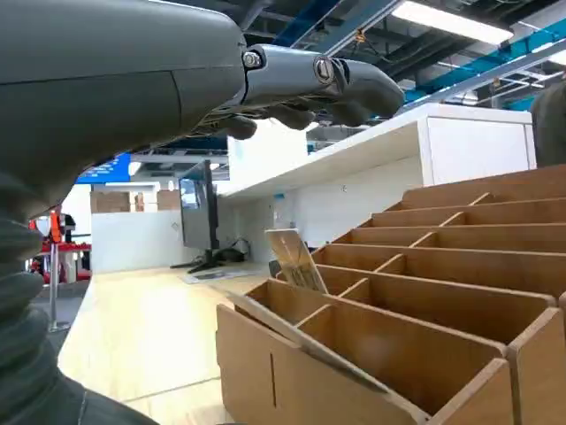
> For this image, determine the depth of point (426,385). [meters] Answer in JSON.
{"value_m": 0.132}
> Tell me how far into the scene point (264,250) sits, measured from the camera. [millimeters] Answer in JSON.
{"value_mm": 1466}
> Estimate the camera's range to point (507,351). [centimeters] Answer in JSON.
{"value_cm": 10.1}
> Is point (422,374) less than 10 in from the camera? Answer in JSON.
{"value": true}
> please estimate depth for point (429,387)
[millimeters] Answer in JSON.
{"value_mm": 131}
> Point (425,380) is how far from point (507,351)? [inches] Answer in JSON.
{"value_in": 1.6}
